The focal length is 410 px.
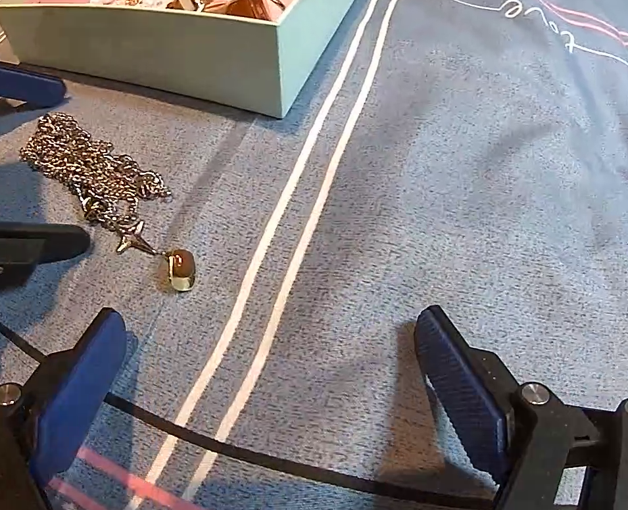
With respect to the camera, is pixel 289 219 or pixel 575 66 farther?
pixel 575 66

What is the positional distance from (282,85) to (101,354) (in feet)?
0.403

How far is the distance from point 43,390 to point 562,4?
1.257 ft

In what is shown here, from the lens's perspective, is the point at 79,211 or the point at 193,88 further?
the point at 193,88

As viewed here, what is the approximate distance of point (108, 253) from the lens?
135 millimetres

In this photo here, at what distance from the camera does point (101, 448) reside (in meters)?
0.098

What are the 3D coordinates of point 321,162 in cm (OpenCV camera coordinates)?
(0.3, -3.7, 15.9)

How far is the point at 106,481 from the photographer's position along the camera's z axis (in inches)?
3.62

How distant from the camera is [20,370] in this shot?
10.8cm

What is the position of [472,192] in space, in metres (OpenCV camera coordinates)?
(0.063, -0.023, 0.150)

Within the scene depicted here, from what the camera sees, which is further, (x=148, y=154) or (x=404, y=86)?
(x=404, y=86)

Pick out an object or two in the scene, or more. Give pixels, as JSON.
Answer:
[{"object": "black cable", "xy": [269, 459]}]

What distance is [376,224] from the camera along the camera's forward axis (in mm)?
143

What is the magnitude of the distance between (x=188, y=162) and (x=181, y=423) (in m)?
0.103

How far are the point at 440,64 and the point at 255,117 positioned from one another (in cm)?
10.4

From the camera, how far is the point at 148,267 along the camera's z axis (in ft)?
0.438

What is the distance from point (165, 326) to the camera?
0.124 meters

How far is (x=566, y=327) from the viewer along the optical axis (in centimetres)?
12.0
